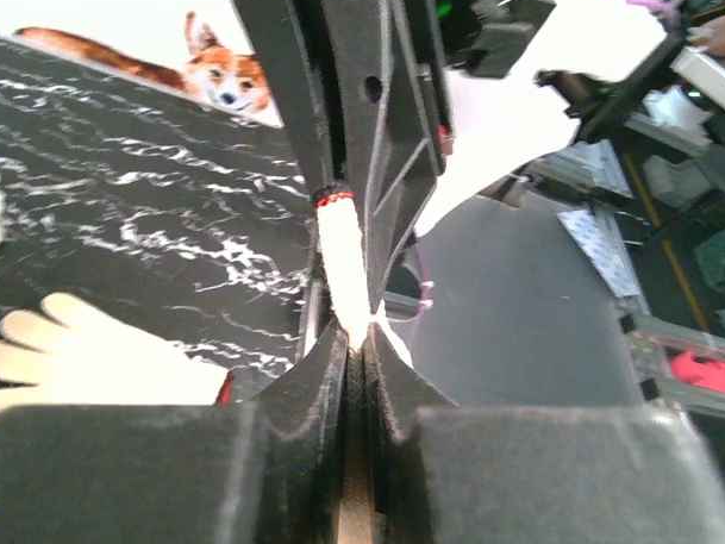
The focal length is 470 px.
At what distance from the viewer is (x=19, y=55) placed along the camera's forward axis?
1.945ft

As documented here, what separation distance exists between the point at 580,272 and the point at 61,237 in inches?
29.48

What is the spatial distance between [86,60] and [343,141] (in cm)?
64.7

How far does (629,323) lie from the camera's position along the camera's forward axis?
0.752 metres

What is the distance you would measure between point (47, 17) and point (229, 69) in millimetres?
256

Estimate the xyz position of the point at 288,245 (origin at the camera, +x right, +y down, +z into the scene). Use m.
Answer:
(-0.093, -0.033, 0.589)

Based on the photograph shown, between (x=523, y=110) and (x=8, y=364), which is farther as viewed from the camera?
(x=523, y=110)

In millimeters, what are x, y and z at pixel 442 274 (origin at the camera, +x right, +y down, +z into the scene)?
(112, 3, 658)

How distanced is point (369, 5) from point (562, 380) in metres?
0.600

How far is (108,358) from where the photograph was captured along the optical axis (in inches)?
16.85

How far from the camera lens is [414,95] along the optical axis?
0.185 m

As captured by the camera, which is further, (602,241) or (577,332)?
(602,241)

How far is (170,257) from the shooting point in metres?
0.517

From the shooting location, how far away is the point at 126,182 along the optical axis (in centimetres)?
54.8

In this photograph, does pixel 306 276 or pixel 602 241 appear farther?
pixel 602 241

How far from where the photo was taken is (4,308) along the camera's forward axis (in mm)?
422

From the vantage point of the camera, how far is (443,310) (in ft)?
2.043

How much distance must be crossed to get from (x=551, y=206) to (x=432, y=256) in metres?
0.330

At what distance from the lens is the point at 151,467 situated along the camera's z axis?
3.1 cm

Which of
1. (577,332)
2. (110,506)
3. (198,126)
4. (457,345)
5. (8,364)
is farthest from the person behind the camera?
(577,332)

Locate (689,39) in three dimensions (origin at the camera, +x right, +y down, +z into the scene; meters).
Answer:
(0.288, -0.204, 0.409)

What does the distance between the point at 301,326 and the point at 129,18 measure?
50.7 cm

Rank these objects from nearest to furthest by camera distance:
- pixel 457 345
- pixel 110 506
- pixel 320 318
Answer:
pixel 110 506, pixel 320 318, pixel 457 345
